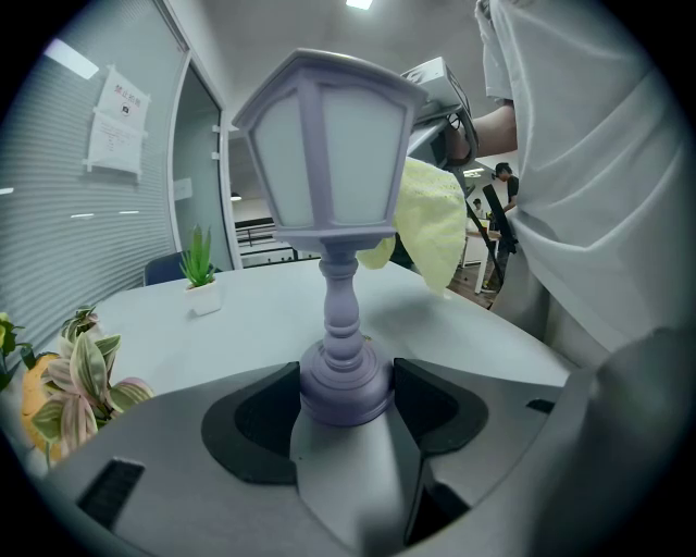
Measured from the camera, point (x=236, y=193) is 247.1 cm away.
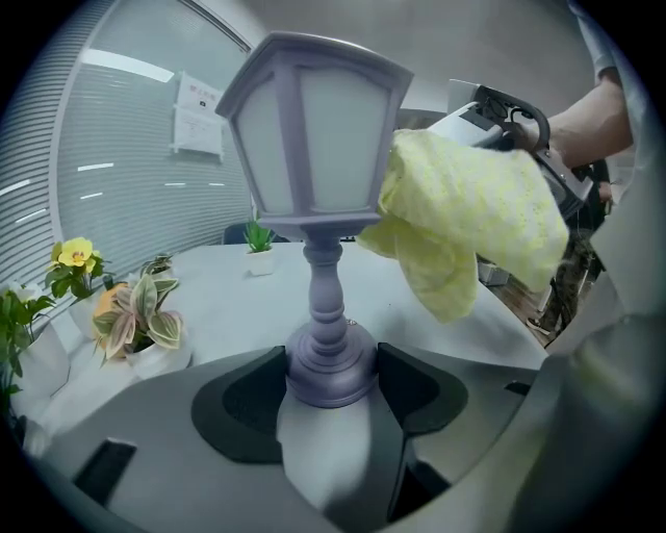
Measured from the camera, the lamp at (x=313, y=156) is 4.2 cm away.
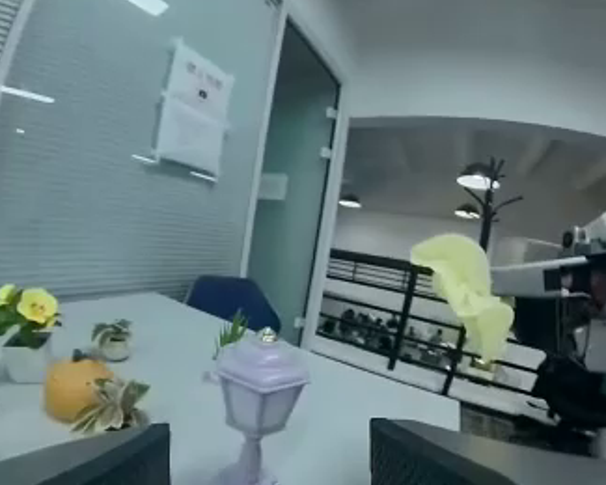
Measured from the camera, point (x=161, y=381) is 39.7 cm away.
